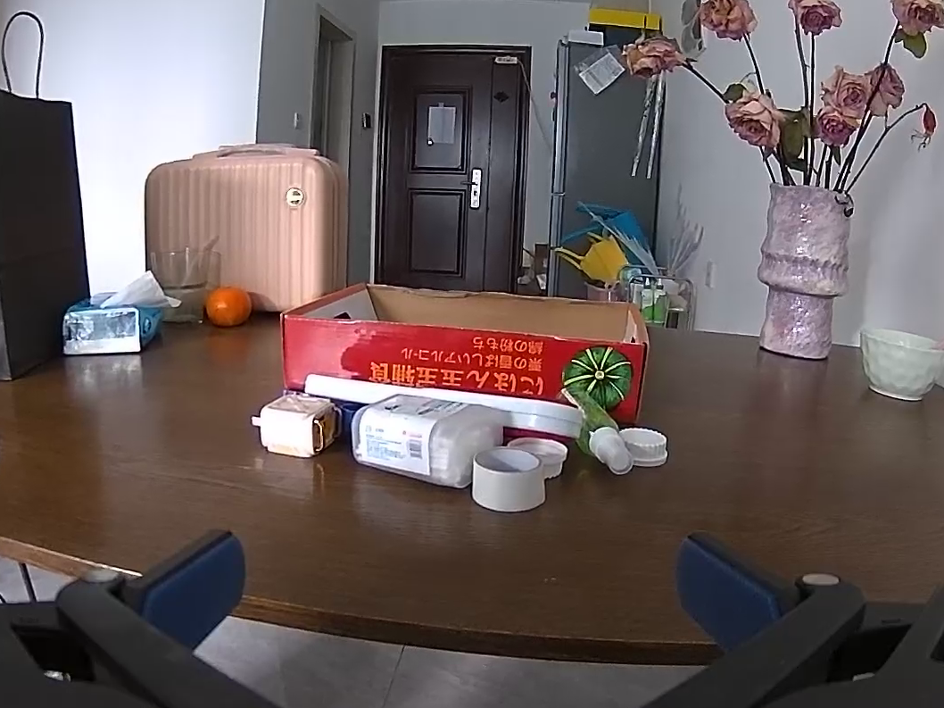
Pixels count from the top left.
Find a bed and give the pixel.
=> Not in view
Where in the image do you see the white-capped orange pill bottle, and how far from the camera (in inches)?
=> Not in frame
